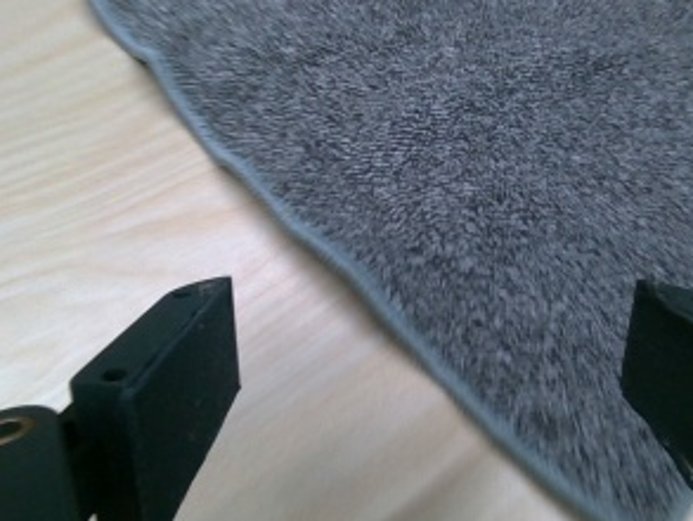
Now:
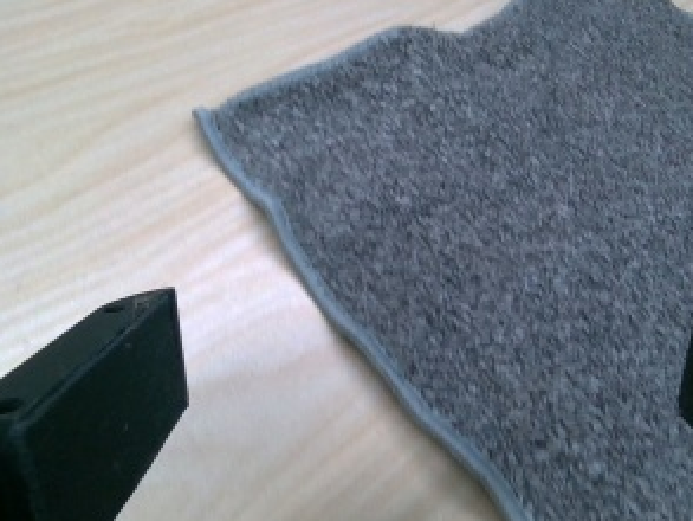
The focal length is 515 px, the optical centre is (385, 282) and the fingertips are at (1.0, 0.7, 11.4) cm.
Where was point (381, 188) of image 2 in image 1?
[266, 38]
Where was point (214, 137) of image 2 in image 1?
[100, 4]
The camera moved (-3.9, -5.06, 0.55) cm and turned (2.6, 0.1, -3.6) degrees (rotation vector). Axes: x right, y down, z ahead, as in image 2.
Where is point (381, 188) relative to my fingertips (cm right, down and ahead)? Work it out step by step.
In image 1: (266, 38)
Lens distortion: small
Corrected for the turn = (266, 38) rotated by (-2.6, -0.1, 3.6) degrees = (282, 59)
Shift in y = 59 - 188 = -129 px
Pixels from centre = 59 - 282 = -223 px
Depth = (focal length × move down - pixels from centre × move ahead) / shift = (515 × (-5.06) - (-223) × 0.55) / (-129) = (-2605.9 - (-122.65)) / (-129) = -2483.25 / (-129) = 19.2 cm
Right of the camera = (x - centre x) × depth / focal length = (381 - 385) × 19.2 / 515 = -0.1 cm
Down from the camera = (y - centre y) × depth / focal length = (188 - 282) × 19.2 / 515 = -3.5 cm
Offset = (right, down, depth) - fingertips = (-0.1, -3.5, 19.2) - (1.0, 0.7, 11.4) = (-1.1, -4.2, 7.8) cm
Between the fingers? no
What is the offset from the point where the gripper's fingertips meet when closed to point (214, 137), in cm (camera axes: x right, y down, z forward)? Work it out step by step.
In image 1: (100, 4)
Lens distortion: small
Corrected for the turn = (100, 4) rotated by (-2.6, -0.1, 3.6) degrees = (122, 16)
Shift in y = 16 - 137 = -121 px
Pixels from centre = 16 - 282 = -266 px
Depth = (focal length × move down - pixels from centre × move ahead) / shift = (515 × (-5.06) - (-266) × 0.55) / (-121) = (-2605.9 - (-146.3)) / (-121) = -2459.6 / (-121) = 20.3 cm
Right of the camera = (x - centre x) × depth / focal length = (214 - 385) × 20.3 / 515 = -6.7 cm
Down from the camera = (y - centre y) × depth / focal length = (137 - 282) × 20.3 / 515 = -5.7 cm
Offset = (right, down, depth) - fingertips = (-6.7, -5.7, 20.3) - (1.0, 0.7, 11.4) = (-7.7, -6.4, 8.9) cm
Between the fingers? no
